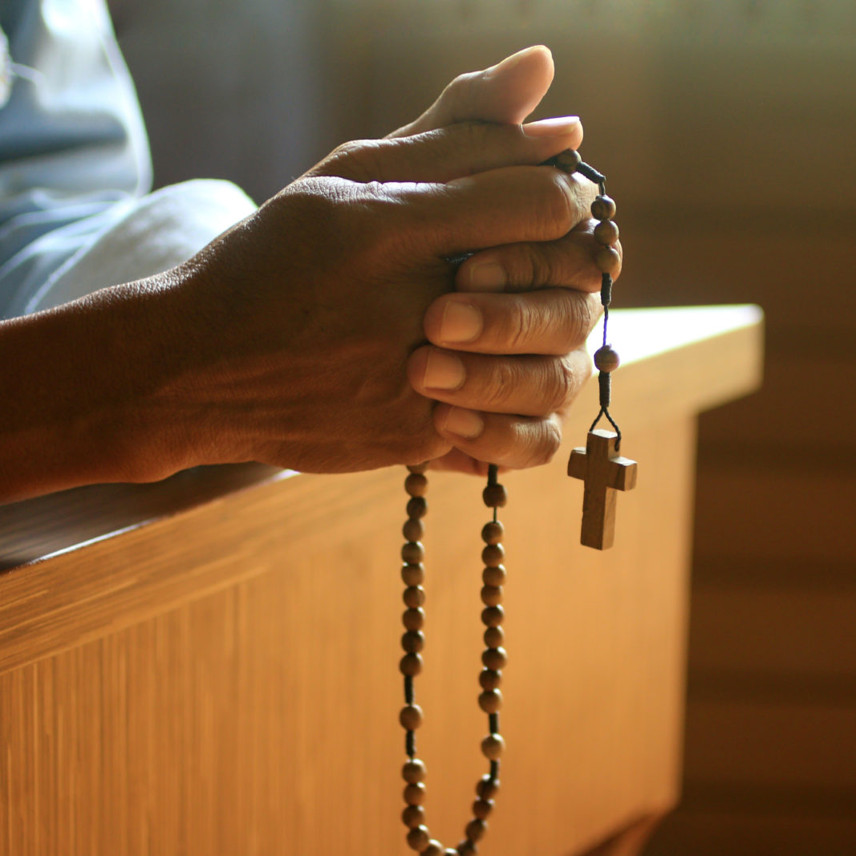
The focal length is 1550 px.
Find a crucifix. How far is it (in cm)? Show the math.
Location: (600, 484)
Endpoints: (599, 548), (602, 429)
Apparent span = √((602 - 599)² + (548 - 429)²) = 119 px
Actual span ≈ 3.5 cm
Distance from the camera = focal length × actual span / apparent span = 1550 × 3.5 / 119 = 45.6 cm
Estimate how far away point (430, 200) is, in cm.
42.7
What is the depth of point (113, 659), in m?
0.425
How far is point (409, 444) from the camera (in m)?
0.449
